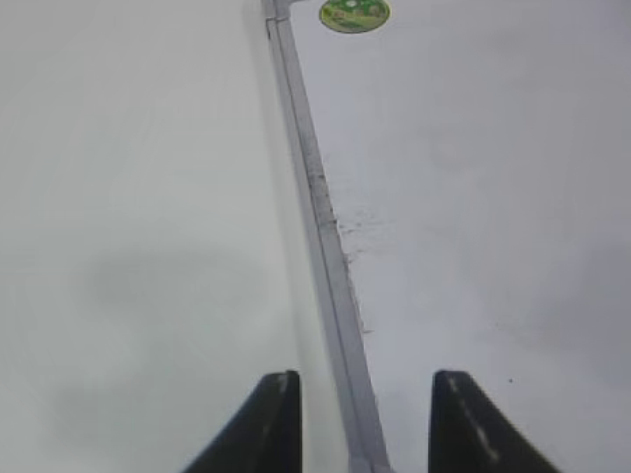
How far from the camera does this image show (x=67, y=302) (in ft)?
1.258

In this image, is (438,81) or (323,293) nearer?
(323,293)

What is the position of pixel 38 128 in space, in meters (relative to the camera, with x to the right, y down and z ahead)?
(-0.186, -0.073, 0.480)

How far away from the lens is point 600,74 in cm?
46.2

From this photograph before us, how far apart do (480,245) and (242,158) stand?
164 millimetres

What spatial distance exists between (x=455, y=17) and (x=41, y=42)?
316 mm

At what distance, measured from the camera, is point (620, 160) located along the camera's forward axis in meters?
0.410

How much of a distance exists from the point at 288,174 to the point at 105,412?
0.580ft

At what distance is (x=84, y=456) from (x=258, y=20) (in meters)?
0.354

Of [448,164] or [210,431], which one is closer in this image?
[210,431]

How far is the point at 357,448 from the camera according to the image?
1.014ft

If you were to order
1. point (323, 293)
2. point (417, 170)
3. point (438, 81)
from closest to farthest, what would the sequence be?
point (323, 293), point (417, 170), point (438, 81)

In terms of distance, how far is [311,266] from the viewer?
38.6cm

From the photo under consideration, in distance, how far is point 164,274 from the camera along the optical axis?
390 mm

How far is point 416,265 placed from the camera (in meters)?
0.372

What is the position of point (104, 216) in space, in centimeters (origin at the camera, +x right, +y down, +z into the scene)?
(-12.7, -1.2, 42.3)

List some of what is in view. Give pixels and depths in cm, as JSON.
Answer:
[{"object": "white table", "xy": [87, 207], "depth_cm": 42.9}]

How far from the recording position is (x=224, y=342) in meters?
0.359
